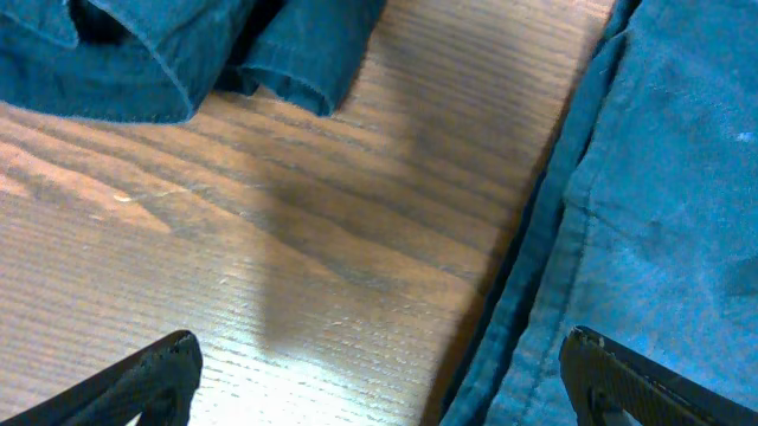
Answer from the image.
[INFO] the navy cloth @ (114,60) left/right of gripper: left
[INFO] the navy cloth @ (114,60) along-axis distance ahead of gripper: 8.7 cm
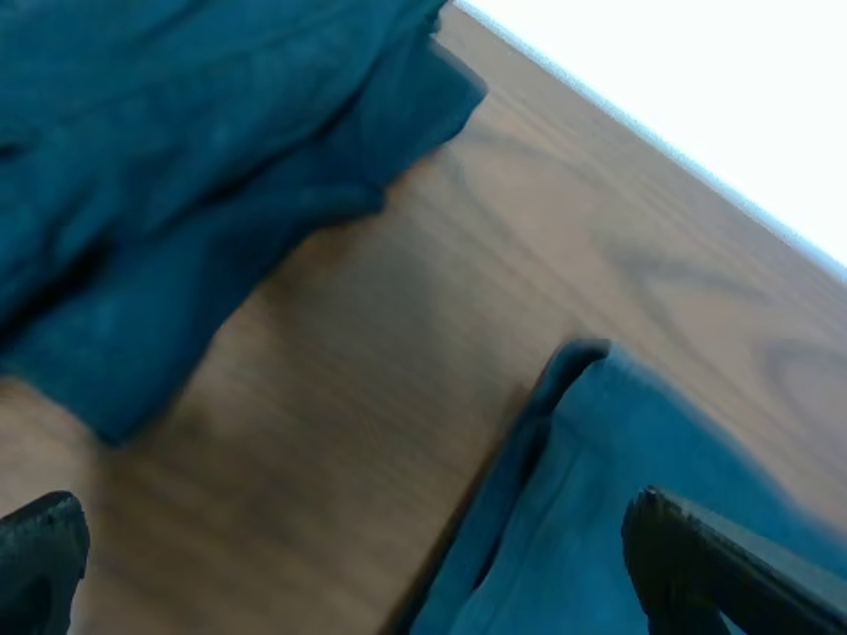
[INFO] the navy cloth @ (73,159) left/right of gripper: left
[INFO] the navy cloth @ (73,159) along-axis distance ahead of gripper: 5.3 cm
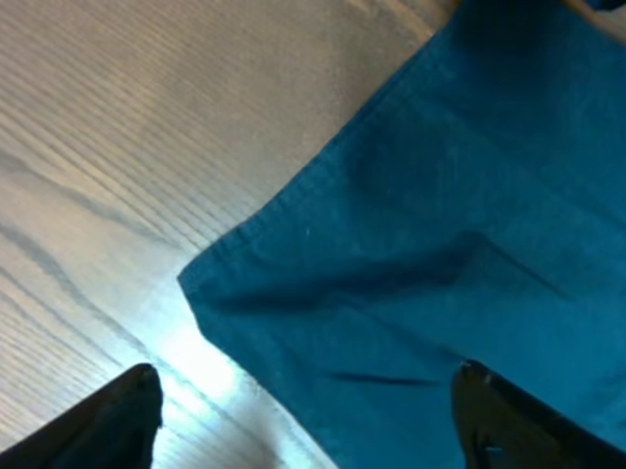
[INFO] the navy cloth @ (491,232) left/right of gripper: right
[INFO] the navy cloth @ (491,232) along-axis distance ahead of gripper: 15.9 cm
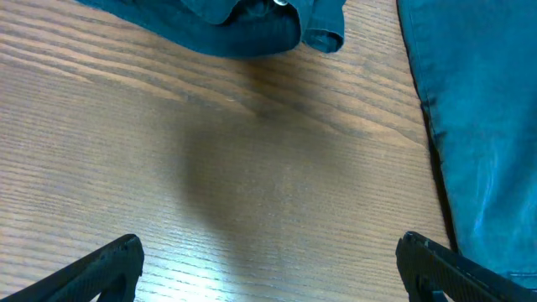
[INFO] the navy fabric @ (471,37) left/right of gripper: right
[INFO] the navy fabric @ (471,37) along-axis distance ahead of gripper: 21.9 cm
